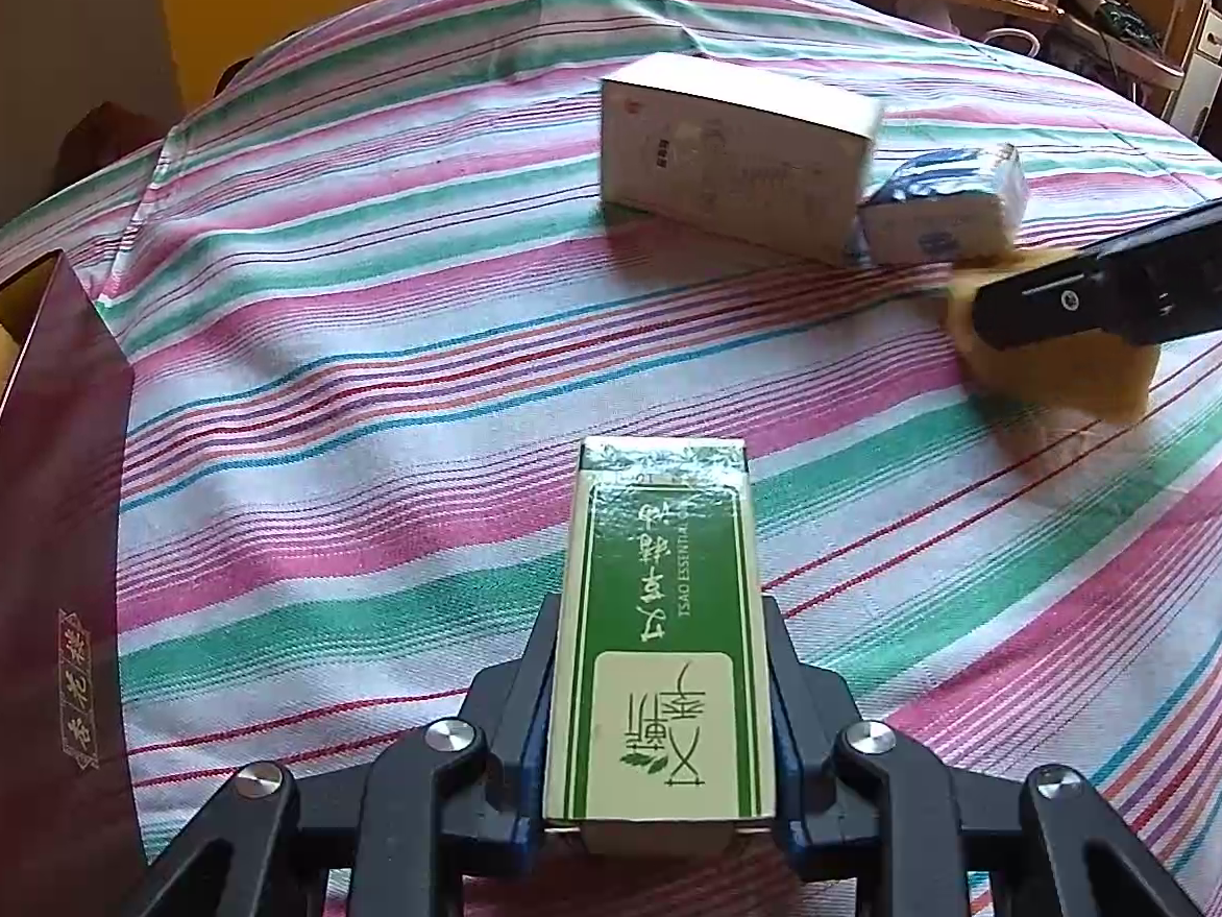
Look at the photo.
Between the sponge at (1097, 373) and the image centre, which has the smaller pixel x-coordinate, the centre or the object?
the centre
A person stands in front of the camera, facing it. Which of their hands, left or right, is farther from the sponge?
right
